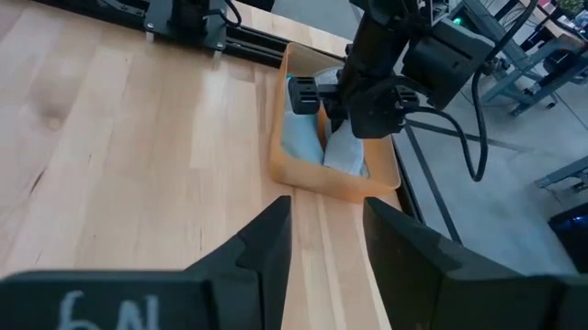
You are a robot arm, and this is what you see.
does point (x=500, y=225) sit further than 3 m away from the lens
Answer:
No.
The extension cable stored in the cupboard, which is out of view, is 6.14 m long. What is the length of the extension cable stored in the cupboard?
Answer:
The extension cable is 6.14 m long.
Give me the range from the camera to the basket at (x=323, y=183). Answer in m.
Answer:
0.42 m.
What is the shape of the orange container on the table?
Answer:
The orange container is roughly rectangular with rounded corners.
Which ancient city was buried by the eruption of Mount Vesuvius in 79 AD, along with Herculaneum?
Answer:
The ancient city of Pompeii was buried by that eruption.
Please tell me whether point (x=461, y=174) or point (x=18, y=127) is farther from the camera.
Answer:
Point (x=461, y=174).
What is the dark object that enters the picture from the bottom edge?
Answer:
It is a gripper with two black fingers.
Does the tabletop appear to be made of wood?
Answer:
Yes, it does.
